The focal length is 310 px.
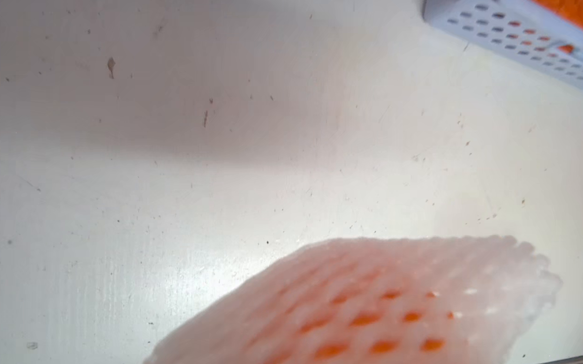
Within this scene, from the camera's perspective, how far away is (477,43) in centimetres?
24.0

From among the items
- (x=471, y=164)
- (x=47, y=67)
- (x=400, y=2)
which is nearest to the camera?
(x=47, y=67)

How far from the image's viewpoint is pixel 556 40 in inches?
7.72

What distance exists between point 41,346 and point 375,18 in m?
0.299

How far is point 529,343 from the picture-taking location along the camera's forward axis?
294mm

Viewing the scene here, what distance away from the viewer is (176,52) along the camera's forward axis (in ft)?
0.693

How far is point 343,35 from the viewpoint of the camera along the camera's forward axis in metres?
0.228

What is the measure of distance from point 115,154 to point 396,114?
19.4 cm

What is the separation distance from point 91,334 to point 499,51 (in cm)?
35.8

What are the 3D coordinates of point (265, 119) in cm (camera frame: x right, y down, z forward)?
(-1.6, -4.0, 22.4)

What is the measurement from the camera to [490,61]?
252 mm

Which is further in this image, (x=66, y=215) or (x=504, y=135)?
(x=504, y=135)

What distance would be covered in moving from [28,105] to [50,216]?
5.9 centimetres

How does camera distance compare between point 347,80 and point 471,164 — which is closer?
point 347,80

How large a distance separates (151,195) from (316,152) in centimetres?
11.1

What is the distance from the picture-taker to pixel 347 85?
23.2 centimetres

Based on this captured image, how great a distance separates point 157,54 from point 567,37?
0.833ft

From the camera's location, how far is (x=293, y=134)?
0.749ft

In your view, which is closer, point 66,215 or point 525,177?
point 66,215

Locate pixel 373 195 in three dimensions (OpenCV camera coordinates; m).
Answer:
(0.067, 0.011, 0.244)

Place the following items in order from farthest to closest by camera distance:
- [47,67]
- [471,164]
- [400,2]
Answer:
[471,164], [400,2], [47,67]

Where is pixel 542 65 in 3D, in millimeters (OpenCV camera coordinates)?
(218, -95, 242)

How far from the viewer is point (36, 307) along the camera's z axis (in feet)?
0.698
